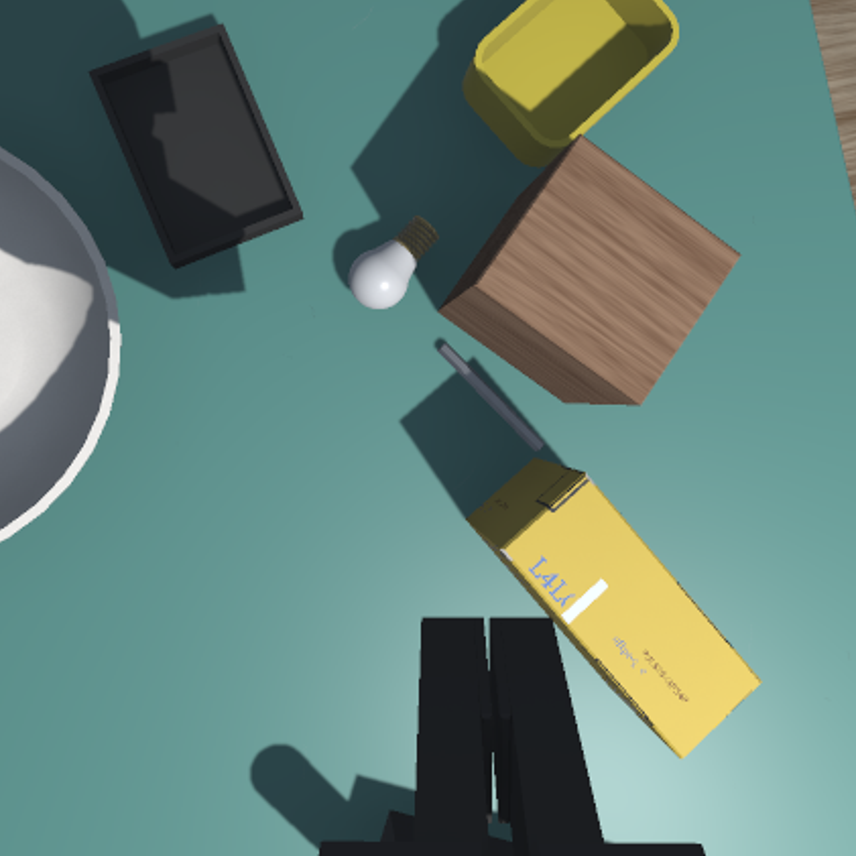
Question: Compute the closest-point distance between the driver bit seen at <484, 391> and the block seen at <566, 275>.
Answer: ~0.7 centimeters.

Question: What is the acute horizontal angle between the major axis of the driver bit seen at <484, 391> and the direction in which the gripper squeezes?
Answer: ~46 deg.

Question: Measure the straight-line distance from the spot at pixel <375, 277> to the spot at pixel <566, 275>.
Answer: ~7.2 centimeters.

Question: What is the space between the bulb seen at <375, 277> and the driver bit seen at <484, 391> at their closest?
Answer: ~2.2 centimeters.

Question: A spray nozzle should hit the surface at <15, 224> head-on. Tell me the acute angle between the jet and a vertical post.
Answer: ~44 deg.

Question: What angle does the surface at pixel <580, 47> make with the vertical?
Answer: ~90 deg.

